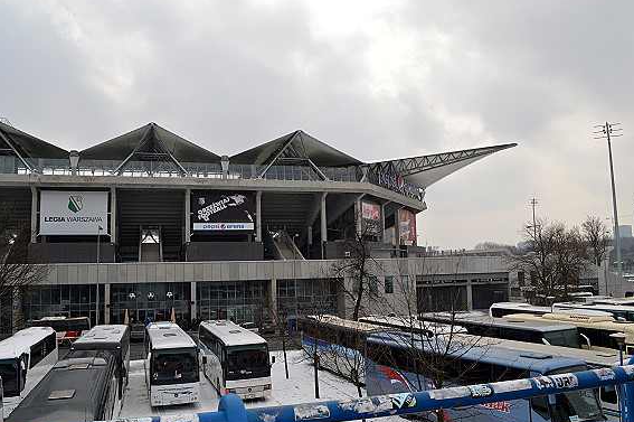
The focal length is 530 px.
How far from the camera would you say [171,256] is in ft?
185

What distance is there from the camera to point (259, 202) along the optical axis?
49783mm

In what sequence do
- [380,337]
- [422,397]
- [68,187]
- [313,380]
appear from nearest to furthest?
[422,397]
[380,337]
[313,380]
[68,187]

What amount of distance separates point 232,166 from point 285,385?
30683 mm

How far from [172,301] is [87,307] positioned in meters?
6.62

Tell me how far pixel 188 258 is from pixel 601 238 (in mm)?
62833

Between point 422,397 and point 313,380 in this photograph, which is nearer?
point 422,397

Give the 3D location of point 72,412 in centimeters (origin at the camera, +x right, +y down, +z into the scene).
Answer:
(-470, 387, 1015)

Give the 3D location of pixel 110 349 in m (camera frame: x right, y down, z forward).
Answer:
(-7.49, 5.02, 19.13)

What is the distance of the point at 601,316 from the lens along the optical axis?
2268cm

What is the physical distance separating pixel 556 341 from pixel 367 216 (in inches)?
1341

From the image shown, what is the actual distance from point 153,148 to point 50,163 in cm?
1013

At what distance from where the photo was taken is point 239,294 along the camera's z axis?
152ft

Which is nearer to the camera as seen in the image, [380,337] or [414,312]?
[380,337]

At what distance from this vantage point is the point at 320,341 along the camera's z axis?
72.9ft

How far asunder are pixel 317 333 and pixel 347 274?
998 inches

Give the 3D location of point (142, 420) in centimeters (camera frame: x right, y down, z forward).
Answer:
(-70, 84, 212)

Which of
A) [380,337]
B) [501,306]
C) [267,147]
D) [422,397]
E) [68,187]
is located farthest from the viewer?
[267,147]

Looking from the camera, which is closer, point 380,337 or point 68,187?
point 380,337

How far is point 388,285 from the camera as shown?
49.3 m

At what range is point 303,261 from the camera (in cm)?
4672

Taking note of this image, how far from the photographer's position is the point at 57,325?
113 ft

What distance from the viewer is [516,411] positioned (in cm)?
1248
